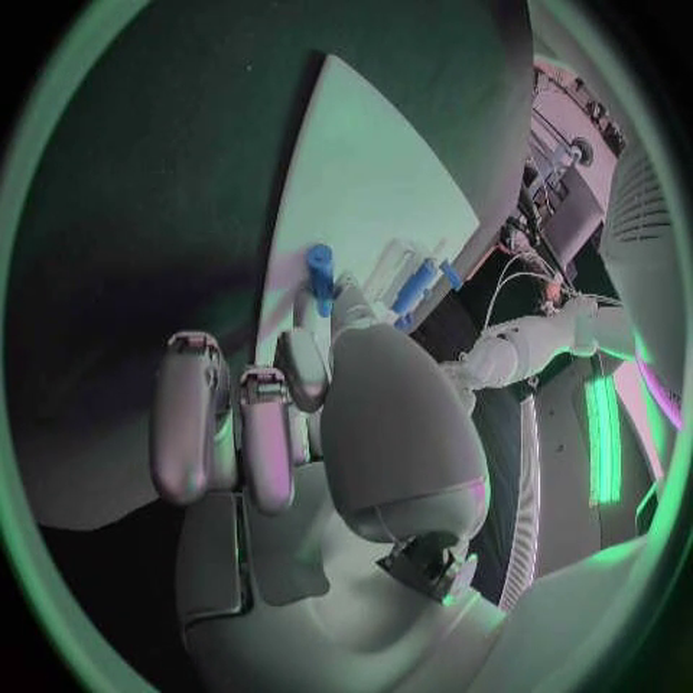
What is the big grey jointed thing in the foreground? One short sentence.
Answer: It is a robot hand.
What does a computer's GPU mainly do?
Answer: Renders graphics and parallel calculations
In this picture, how far from the camera is the spot at pixel (x=451, y=166) (cm)? Return JSON.
Answer: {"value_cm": 12.5}
I want to know how far the small blue peg near (x=319, y=276) is from the camera. (Unit: cm) Return JSON.
Answer: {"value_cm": 10.9}
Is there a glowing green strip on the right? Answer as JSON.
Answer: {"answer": "yes"}
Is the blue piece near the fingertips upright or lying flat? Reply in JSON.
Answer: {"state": "upright"}
